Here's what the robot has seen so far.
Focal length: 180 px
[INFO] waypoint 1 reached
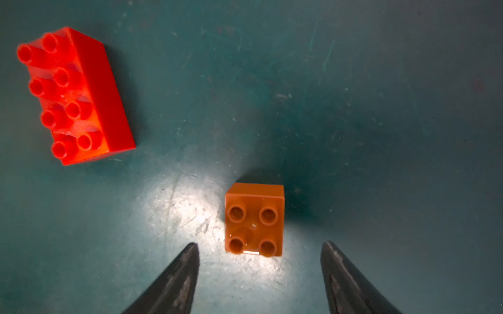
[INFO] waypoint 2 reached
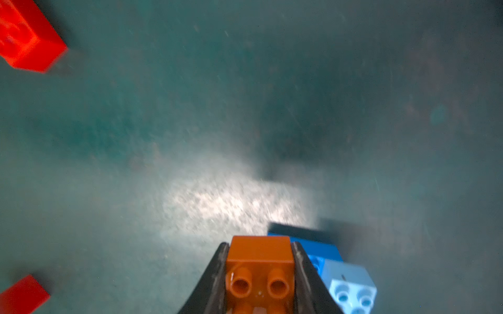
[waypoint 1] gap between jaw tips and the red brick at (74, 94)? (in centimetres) 13.1 centimeters from the fingertips.
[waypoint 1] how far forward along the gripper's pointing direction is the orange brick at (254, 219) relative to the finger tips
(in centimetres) About 0.7 centimeters, forward only.
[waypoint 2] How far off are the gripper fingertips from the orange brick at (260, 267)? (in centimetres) Approximately 2.3 centimeters.
